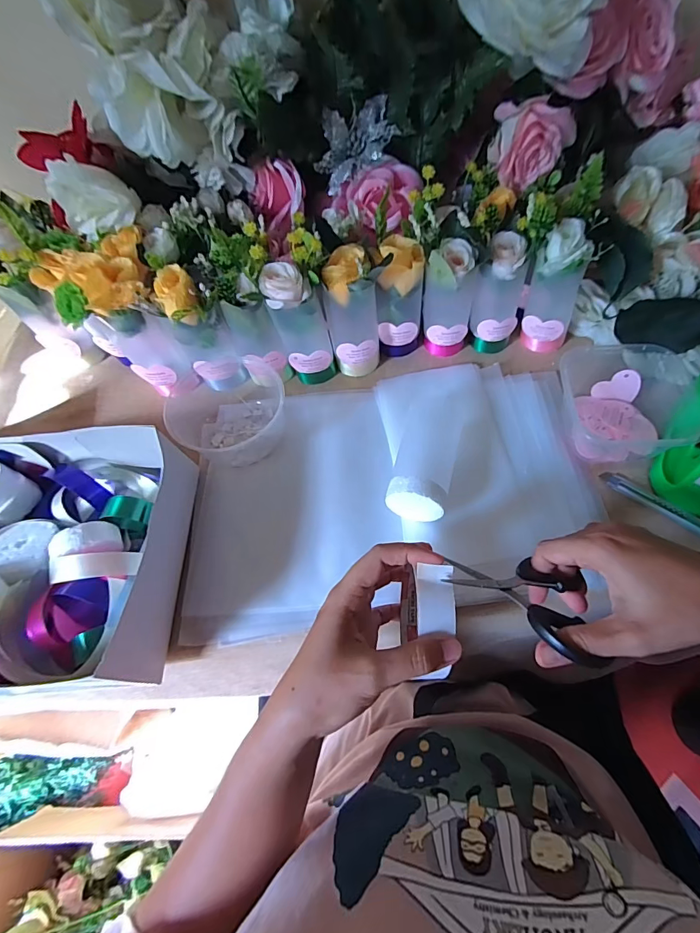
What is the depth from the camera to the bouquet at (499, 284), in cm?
45.3
